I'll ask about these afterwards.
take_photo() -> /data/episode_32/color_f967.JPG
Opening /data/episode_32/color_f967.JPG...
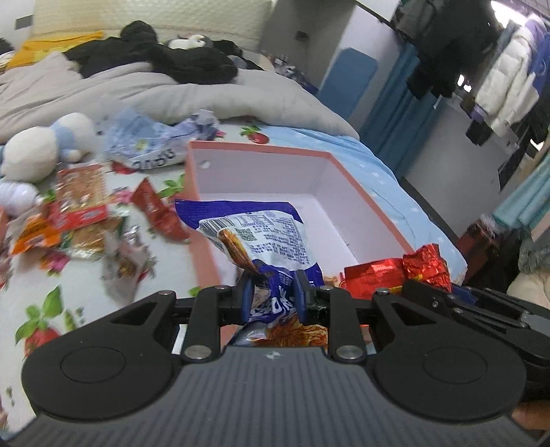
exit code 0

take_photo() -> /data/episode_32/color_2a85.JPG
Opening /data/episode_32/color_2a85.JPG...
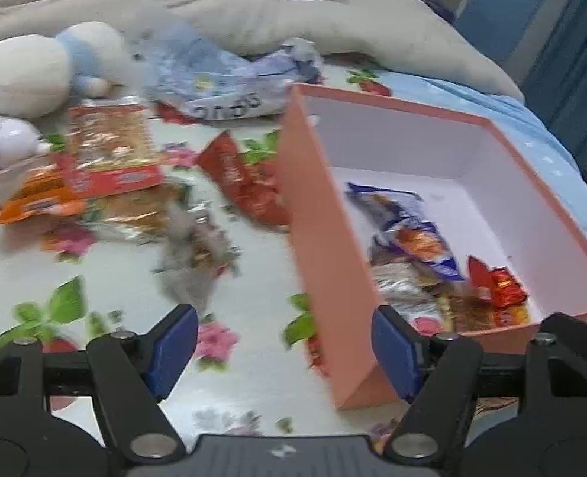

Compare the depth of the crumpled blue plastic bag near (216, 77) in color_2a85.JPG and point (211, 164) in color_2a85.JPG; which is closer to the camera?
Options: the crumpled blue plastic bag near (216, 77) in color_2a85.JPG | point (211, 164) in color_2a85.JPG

point (211, 164) in color_2a85.JPG

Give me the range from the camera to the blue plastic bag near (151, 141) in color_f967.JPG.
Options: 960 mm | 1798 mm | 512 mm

512 mm

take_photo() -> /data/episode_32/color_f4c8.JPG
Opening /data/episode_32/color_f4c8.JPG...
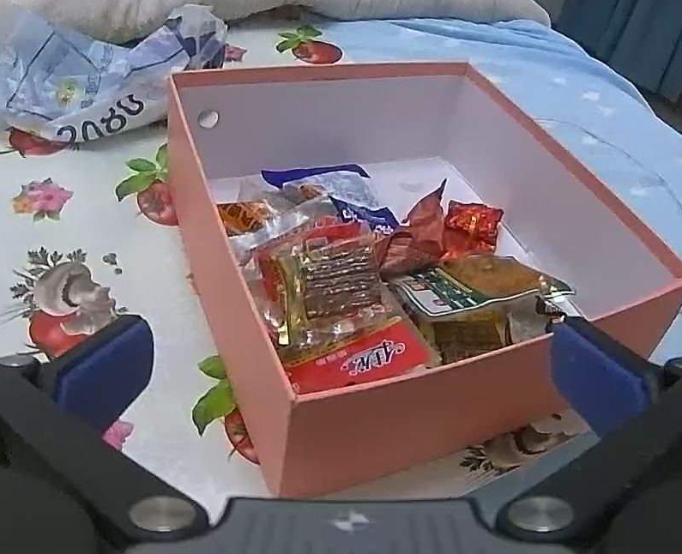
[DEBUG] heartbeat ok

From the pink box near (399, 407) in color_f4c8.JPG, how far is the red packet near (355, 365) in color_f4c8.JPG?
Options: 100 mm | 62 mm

62 mm

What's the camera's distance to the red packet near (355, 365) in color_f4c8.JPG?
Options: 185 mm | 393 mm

393 mm

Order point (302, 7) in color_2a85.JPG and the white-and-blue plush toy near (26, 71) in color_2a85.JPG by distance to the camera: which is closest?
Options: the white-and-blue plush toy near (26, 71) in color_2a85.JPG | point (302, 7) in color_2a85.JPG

the white-and-blue plush toy near (26, 71) in color_2a85.JPG

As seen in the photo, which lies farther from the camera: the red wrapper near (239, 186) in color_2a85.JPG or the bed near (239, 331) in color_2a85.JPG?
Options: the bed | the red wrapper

the red wrapper

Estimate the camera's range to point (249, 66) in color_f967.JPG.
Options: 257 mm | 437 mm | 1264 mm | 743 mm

1264 mm

